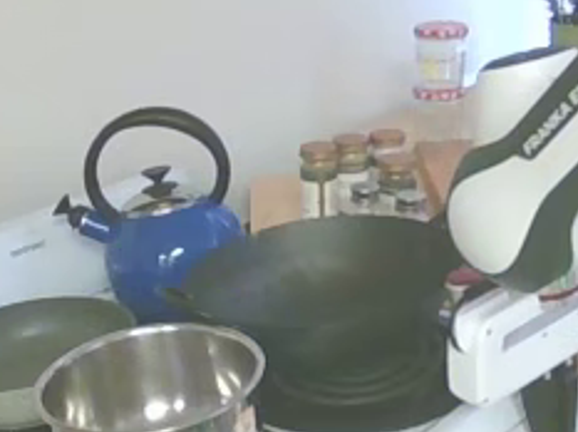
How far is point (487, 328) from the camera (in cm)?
72.9
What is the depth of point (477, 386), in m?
0.737
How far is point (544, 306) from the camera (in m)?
0.757
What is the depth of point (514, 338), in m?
0.753
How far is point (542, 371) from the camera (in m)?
0.778
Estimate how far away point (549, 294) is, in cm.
75.4
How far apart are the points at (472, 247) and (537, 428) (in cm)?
26.9
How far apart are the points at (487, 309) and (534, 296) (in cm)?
4.5
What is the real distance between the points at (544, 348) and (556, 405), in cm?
6.6
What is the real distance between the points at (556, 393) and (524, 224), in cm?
26.7
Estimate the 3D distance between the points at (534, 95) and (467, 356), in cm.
19.9
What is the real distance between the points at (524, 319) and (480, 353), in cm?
5.1
